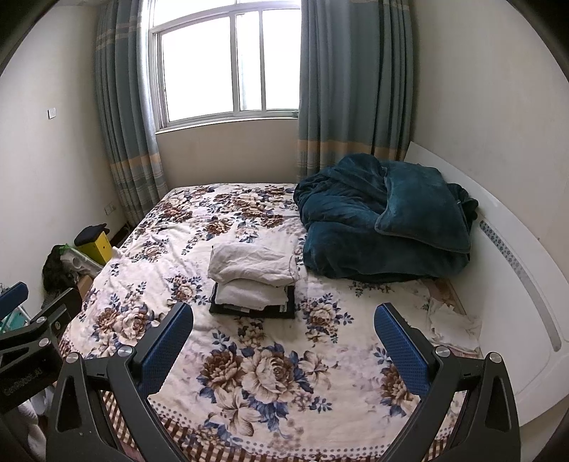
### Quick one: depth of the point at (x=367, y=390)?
The z-distance from the camera to the point at (x=367, y=390) is 60.9 cm.

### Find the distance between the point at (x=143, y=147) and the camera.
Looking through the camera, the point at (x=143, y=147) is about 178.1 cm away.

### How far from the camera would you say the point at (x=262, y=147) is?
The point at (x=262, y=147) sits 180.2 cm from the camera.

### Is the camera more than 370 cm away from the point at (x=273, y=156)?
No

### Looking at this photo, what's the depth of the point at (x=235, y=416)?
From the viewpoint of this photo, the point at (x=235, y=416) is 54.0 cm away.

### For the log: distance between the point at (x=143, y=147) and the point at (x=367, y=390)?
Going straight from the point at (x=143, y=147) to the point at (x=367, y=390) covers 259.5 cm.

